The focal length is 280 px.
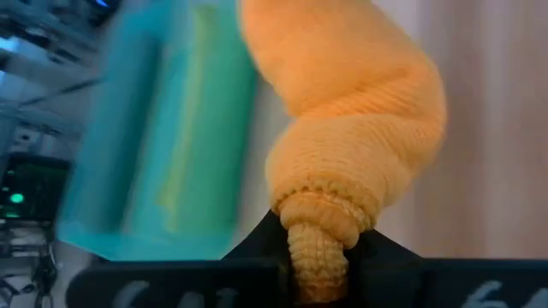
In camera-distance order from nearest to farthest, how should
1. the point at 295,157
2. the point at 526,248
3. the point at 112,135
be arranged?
the point at 295,157 → the point at 526,248 → the point at 112,135

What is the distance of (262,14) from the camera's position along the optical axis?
107mm

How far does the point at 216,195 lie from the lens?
0.222 metres

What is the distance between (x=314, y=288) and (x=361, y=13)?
0.092 meters

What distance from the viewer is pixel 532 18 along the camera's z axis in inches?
5.97

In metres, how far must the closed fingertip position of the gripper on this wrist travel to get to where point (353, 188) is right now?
0.035

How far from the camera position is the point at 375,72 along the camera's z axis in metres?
0.093

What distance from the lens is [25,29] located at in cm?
224.3

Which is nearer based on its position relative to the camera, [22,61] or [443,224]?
[443,224]

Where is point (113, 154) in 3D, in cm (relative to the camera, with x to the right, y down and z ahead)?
(-19.3, -0.3, 32.6)

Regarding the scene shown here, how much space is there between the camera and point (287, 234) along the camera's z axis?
0.071 m

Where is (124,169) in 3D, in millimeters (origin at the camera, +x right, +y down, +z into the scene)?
(-184, 16, 334)

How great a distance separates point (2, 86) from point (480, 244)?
10.105 feet

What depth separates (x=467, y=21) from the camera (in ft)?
0.556

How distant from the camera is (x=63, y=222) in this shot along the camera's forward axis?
0.923 feet

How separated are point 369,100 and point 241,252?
64 mm

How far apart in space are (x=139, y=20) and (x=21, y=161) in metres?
2.244

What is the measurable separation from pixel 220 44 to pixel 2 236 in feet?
9.018

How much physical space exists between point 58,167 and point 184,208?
241.3 centimetres

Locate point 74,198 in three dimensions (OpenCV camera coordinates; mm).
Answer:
(-218, 44, 295)

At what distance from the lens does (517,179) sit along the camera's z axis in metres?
0.139

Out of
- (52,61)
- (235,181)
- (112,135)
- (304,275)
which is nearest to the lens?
(304,275)

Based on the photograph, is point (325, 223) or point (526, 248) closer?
point (325, 223)

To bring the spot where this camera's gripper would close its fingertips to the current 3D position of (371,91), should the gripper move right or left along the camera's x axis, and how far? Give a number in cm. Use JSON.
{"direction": "right", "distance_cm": 2.2}

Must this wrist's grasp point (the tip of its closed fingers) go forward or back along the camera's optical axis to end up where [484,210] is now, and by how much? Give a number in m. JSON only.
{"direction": "forward", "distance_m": 0.034}

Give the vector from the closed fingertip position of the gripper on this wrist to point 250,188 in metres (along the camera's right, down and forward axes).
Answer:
(-0.032, 0.008, 0.124)

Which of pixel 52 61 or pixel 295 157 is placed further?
pixel 52 61
